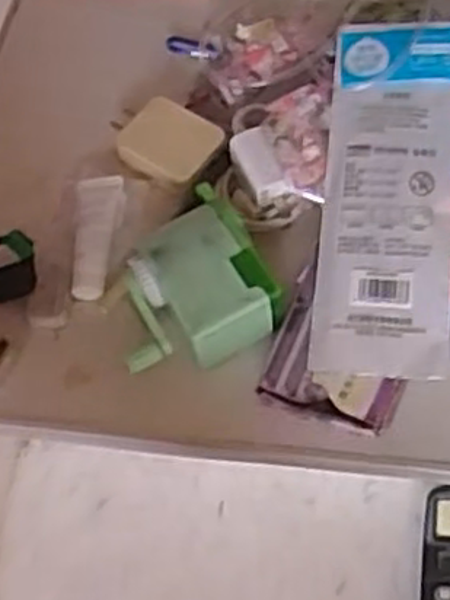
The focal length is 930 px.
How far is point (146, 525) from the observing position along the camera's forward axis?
61.9 centimetres

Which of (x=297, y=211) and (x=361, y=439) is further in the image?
(x=297, y=211)

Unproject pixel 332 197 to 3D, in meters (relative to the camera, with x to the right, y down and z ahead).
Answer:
(0.060, -0.057, 0.511)

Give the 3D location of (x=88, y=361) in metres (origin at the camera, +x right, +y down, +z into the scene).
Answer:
(-0.073, 0.032, 0.524)

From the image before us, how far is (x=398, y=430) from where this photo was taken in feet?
1.597

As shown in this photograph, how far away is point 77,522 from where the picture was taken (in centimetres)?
62.5

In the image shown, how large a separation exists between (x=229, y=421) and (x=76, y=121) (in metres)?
0.224

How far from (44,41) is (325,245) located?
0.254m

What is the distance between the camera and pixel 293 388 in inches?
19.42

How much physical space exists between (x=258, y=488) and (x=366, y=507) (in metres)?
0.070

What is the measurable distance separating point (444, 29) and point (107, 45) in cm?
23.2

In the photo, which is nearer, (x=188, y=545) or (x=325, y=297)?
(x=325, y=297)

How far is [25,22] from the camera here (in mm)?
633

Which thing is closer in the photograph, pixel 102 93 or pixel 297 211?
pixel 297 211

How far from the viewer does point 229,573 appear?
0.605m

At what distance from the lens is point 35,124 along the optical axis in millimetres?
600

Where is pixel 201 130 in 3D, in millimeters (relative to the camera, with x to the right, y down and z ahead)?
(-14, -102, 560)

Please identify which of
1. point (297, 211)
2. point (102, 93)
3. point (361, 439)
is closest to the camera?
point (361, 439)

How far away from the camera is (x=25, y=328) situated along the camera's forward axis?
1.737 ft

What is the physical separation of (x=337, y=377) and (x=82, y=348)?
14.2cm

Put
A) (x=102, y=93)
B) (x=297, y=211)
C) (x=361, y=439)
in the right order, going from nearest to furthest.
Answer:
1. (x=361, y=439)
2. (x=297, y=211)
3. (x=102, y=93)

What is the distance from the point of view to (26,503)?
25.00 inches

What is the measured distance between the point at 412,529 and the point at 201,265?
0.752 ft
